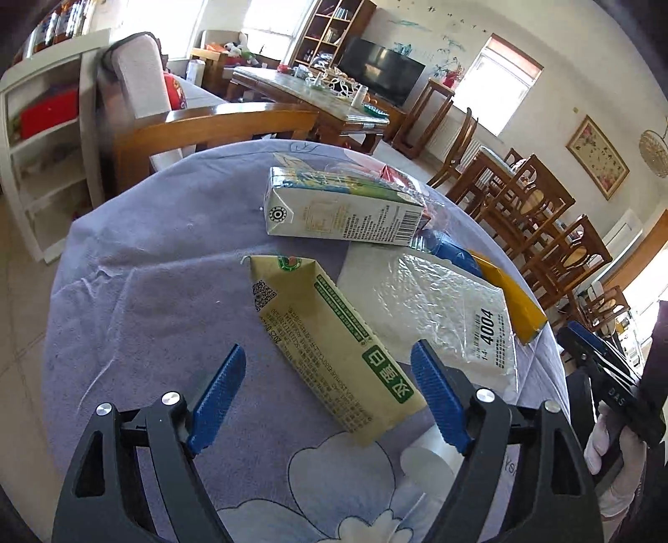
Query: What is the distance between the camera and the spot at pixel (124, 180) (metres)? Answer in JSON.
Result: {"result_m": 0.56}
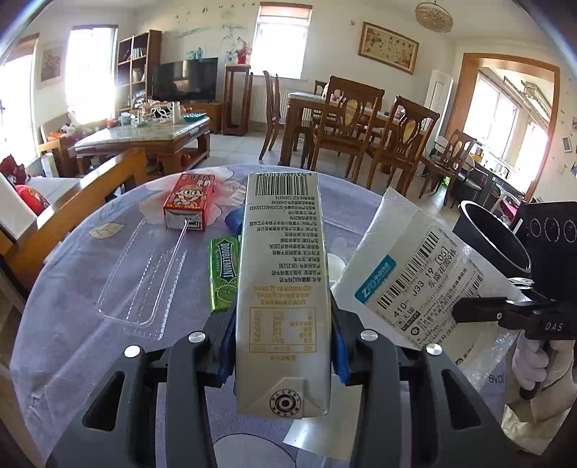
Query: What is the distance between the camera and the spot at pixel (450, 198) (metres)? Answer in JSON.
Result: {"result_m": 2.46}
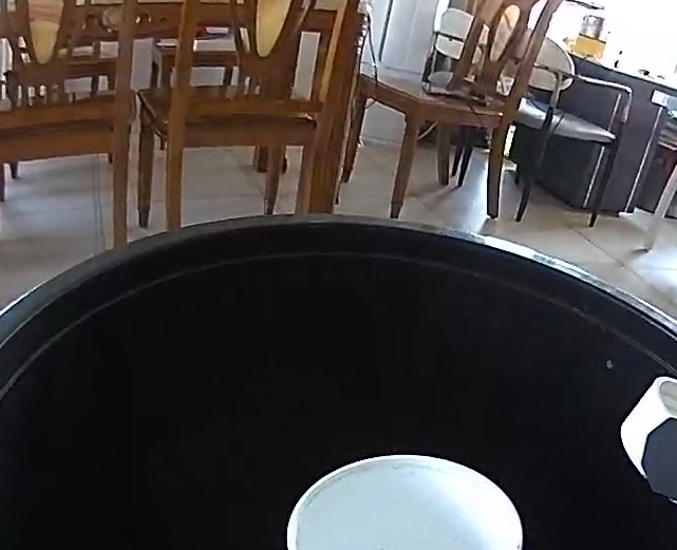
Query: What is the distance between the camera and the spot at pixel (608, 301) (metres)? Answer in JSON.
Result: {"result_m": 0.26}
